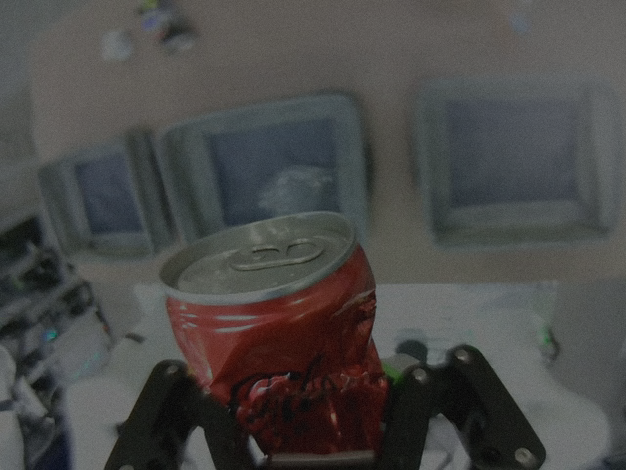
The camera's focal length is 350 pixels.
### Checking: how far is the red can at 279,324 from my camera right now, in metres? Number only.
0.100

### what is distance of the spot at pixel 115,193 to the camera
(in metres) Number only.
0.630

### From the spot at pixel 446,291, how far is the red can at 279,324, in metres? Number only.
0.692

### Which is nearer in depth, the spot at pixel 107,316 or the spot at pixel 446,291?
spot at pixel 446,291

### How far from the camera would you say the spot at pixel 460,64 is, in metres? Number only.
0.415

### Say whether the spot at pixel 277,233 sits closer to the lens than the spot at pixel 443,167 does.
yes

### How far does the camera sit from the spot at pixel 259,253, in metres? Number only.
0.134

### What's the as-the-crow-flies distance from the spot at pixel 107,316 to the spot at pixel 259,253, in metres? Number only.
2.615

